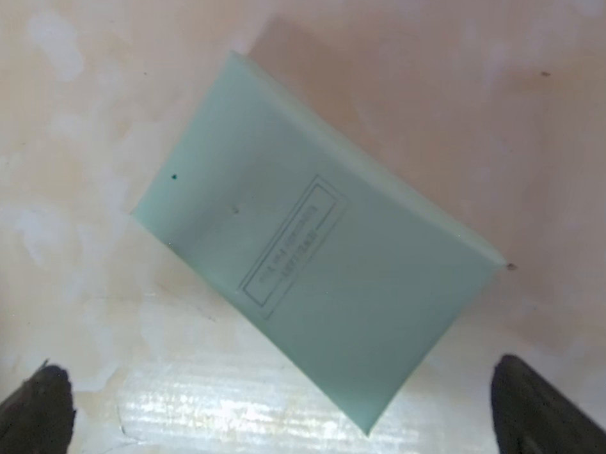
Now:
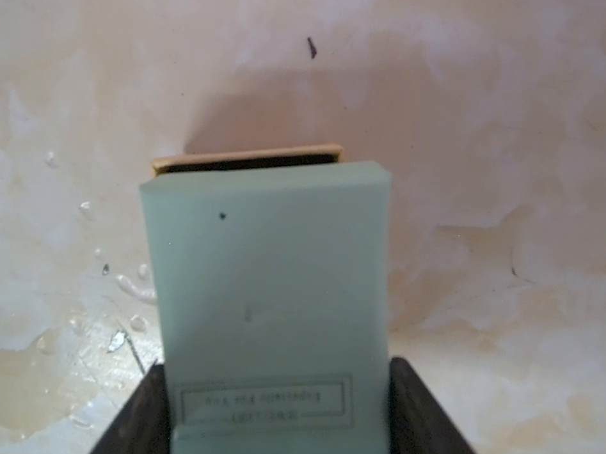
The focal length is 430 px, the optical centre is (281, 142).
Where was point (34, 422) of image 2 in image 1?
out of view
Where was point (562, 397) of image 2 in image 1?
out of view
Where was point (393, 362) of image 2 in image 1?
on the gripper
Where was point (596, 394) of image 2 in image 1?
out of view
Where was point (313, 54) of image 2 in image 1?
out of view
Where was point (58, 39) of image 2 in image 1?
out of view
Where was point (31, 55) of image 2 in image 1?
out of view
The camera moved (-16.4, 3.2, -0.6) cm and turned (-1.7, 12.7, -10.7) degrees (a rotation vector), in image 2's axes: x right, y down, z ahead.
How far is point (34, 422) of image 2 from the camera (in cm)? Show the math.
Same point in image 1: out of view, so can't triangulate
Depth ≈ 13.6 cm
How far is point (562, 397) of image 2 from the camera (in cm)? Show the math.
Same point in image 1: out of view, so can't triangulate
Depth ≈ 12.9 cm
